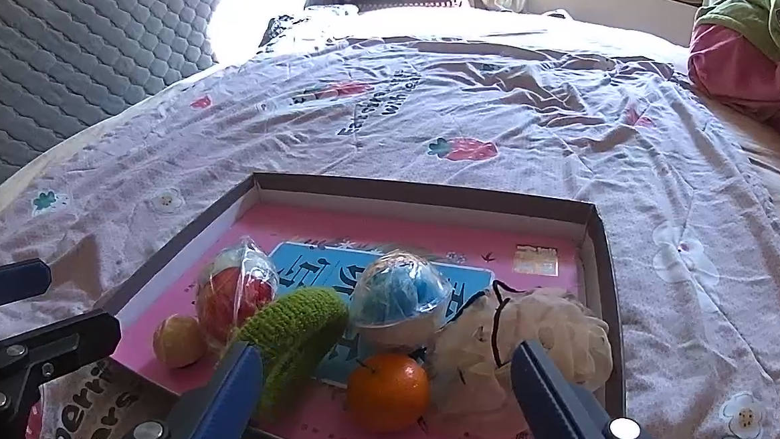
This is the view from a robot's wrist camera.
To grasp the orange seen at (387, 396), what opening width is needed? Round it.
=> The orange seen at (387, 396) is approximately 4cm in width.
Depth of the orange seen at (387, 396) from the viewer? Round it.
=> Looking through the camera, the orange seen at (387, 396) is about 17cm away.
